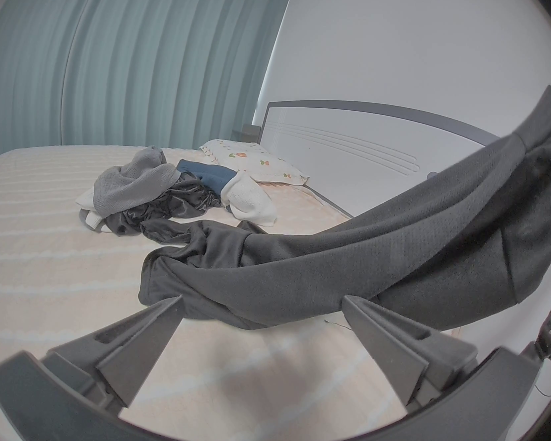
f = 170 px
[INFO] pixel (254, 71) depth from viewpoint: 48.0 inches
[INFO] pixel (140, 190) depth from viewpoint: 10.5 inches
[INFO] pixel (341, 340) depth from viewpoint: 8.7 inches
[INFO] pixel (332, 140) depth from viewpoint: 27.3 inches
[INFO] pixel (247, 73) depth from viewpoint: 47.6 inches
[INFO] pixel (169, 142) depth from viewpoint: 47.7 inches
